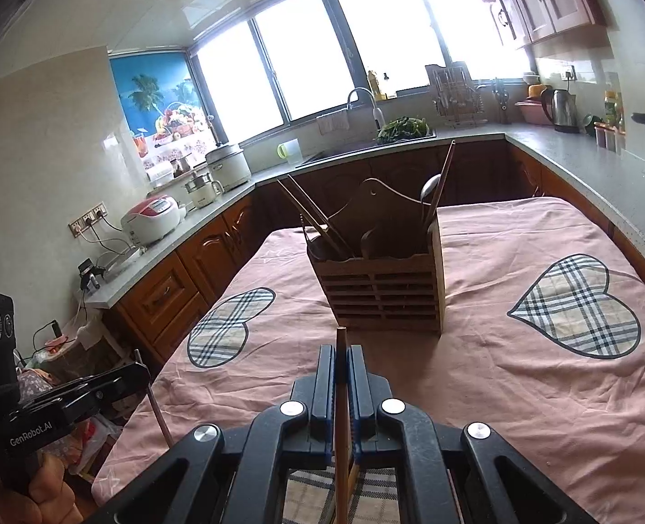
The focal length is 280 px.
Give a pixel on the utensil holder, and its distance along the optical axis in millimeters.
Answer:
(379,287), 316 millimeters

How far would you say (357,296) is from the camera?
0.339 metres

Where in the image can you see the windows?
[313,73]

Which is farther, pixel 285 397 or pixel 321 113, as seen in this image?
pixel 321 113

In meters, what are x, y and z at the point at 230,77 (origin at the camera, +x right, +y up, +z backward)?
(-0.831, 1.647, -2.001)

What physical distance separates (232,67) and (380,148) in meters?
1.697

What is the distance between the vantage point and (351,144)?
1.776 metres

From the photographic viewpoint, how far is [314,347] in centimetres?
37.1

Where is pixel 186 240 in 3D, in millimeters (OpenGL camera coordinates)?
(-626, 104, -1182)

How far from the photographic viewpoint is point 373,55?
5.257 feet

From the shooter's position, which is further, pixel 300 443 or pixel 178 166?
pixel 178 166

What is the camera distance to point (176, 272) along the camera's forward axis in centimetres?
111.9

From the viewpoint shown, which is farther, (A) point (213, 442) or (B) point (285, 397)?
(B) point (285, 397)

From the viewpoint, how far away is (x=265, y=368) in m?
0.363

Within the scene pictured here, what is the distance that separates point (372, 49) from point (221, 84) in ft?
4.433

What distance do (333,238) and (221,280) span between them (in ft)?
3.728

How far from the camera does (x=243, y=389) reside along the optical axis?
1.105 ft

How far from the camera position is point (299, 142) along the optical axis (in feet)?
6.489

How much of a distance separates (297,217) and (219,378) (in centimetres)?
138.2
